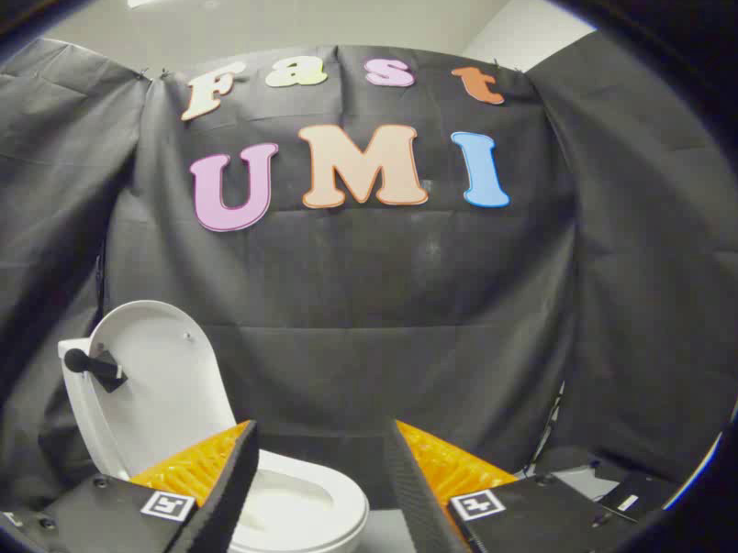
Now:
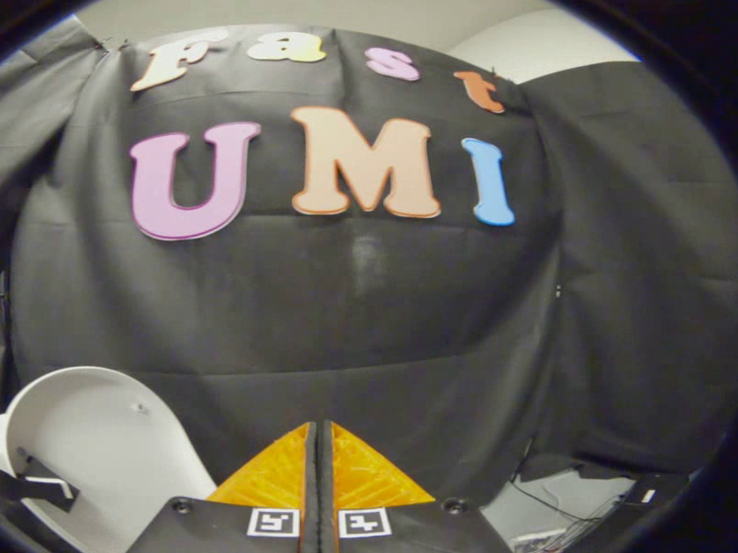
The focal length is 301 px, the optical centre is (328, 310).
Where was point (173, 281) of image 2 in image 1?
[224, 260]
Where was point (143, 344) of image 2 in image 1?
[202, 306]
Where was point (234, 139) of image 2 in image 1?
[260, 157]
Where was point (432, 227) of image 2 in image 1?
[424, 212]
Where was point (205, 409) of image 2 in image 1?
[242, 355]
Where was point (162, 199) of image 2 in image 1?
[215, 202]
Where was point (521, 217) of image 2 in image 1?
[519, 199]
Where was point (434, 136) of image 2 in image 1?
[421, 135]
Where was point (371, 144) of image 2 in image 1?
[363, 149]
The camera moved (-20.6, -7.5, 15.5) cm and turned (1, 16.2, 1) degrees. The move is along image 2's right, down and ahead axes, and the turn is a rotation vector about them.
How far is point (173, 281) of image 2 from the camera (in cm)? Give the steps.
Same point in image 1: (224, 260)
Lens distortion: too large to triangulate
Depth ≈ 56.0 cm
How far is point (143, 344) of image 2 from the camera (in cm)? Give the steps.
Same point in image 1: (202, 306)
Lens distortion: too large to triangulate
Depth ≈ 55.3 cm
